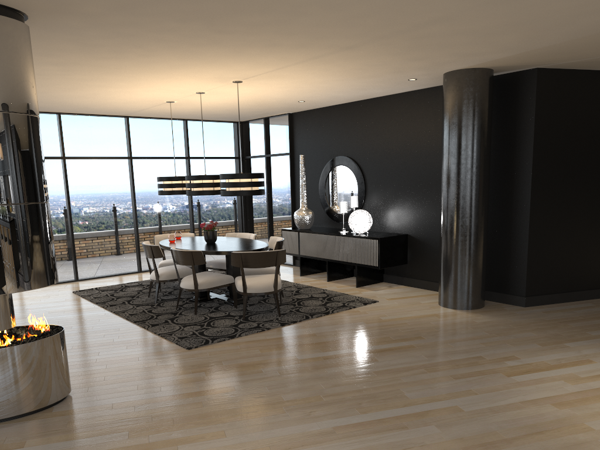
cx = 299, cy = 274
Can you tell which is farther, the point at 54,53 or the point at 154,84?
the point at 154,84

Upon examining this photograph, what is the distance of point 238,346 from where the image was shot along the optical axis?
5061mm

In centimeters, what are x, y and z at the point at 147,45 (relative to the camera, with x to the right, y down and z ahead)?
(-128, -193, 435)

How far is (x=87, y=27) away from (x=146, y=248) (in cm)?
338

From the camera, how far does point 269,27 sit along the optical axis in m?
3.95

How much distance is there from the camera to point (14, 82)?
3.38 meters

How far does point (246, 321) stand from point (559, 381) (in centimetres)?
322

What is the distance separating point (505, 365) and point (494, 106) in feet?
11.0

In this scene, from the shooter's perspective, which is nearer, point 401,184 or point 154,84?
point 154,84

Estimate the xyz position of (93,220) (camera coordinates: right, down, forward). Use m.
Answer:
(-3.51, -0.93, 8.79)

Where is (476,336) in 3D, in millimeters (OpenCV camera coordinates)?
(1756, 619, 5158)

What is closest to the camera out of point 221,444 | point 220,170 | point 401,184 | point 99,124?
point 221,444

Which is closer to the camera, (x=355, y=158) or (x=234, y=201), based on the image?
(x=355, y=158)

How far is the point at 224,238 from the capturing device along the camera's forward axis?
7.59 metres

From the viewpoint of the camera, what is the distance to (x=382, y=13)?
145 inches

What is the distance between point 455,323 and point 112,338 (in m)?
3.68

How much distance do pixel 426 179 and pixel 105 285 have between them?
17.2ft

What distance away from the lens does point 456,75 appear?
5.76 m

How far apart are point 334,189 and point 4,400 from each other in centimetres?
603

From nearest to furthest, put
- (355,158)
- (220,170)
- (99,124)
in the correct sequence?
(355,158) → (99,124) → (220,170)

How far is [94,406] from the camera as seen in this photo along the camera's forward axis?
3.79m

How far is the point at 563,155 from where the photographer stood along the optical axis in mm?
6032

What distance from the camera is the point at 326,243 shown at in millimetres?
7956
